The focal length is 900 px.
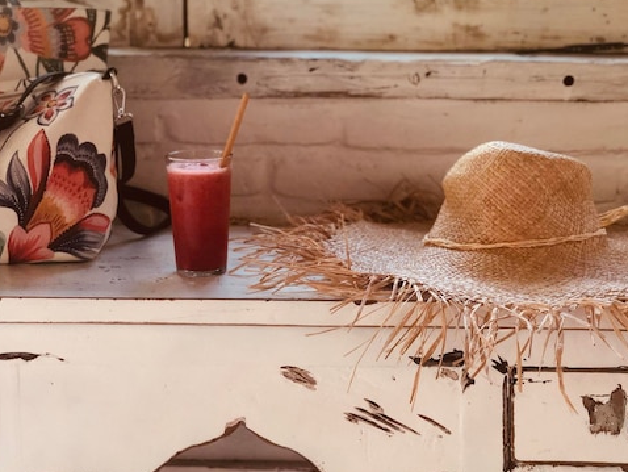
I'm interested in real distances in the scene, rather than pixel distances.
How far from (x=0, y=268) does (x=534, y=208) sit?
61 cm

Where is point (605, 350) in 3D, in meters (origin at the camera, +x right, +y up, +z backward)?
(0.30, -0.12, -0.93)

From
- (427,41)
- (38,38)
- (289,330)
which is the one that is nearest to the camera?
(289,330)

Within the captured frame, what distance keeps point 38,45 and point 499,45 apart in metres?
0.66

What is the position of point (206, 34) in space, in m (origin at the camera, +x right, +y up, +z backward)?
(-0.16, 0.31, -1.37)

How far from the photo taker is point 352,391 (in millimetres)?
953

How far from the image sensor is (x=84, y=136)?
1.07m

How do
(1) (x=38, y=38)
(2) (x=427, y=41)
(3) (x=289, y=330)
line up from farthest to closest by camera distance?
1. (2) (x=427, y=41)
2. (1) (x=38, y=38)
3. (3) (x=289, y=330)

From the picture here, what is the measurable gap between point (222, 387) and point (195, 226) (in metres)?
0.18

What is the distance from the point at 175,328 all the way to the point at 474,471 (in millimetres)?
353

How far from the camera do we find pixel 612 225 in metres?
1.23

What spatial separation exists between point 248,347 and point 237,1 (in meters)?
0.62

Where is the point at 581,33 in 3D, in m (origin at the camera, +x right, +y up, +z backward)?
(0.40, 0.30, -1.34)

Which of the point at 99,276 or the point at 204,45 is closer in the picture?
the point at 99,276

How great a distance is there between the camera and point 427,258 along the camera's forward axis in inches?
40.8

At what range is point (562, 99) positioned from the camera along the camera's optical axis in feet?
4.17

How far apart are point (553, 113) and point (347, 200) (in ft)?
1.05

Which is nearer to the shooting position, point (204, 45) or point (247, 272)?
point (247, 272)

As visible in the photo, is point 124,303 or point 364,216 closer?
point 124,303

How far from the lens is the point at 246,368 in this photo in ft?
3.15

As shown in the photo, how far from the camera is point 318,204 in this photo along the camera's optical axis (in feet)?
4.36

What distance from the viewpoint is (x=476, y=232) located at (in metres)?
1.03

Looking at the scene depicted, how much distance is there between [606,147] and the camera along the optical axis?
1.28 m
